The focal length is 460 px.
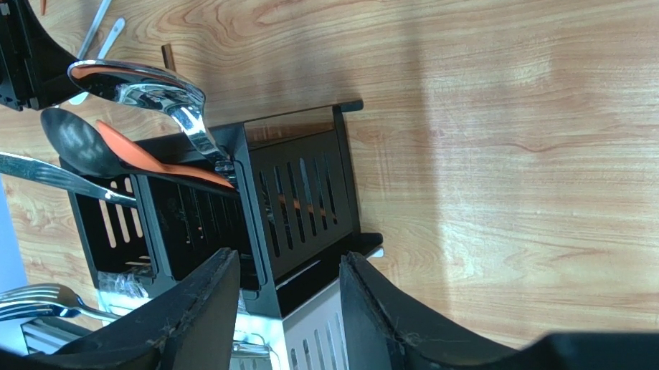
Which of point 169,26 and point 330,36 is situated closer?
point 330,36

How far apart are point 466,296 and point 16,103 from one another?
1.348 ft

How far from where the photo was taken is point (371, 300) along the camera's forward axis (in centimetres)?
9.8

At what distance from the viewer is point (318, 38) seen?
345 mm

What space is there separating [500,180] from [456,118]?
4.8 cm

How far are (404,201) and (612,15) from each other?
16.0 cm

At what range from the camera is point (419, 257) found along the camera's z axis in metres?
0.342

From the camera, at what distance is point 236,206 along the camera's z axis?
1.116ft

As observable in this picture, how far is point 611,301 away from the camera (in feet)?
0.932

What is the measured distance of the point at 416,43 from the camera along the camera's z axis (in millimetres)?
309

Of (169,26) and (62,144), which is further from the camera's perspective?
(169,26)

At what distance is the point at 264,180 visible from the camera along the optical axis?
0.840 ft

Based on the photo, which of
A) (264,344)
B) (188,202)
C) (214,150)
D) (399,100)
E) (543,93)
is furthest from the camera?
(399,100)

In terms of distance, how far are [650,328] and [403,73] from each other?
21.1 cm

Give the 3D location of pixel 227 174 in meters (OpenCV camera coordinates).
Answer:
(-0.055, -0.006, 0.244)

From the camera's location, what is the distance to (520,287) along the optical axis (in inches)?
12.19

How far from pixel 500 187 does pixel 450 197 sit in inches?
1.29

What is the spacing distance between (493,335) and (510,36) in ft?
0.642

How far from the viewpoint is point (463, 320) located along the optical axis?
335mm

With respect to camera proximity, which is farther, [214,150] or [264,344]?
[264,344]

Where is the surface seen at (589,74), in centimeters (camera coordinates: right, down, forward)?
(14.0, -6.0, 26.5)

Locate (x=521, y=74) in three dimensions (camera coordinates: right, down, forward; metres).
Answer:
(0.111, -0.065, 0.282)

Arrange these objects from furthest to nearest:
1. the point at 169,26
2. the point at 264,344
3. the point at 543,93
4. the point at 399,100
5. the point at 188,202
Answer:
the point at 169,26, the point at 399,100, the point at 188,202, the point at 543,93, the point at 264,344
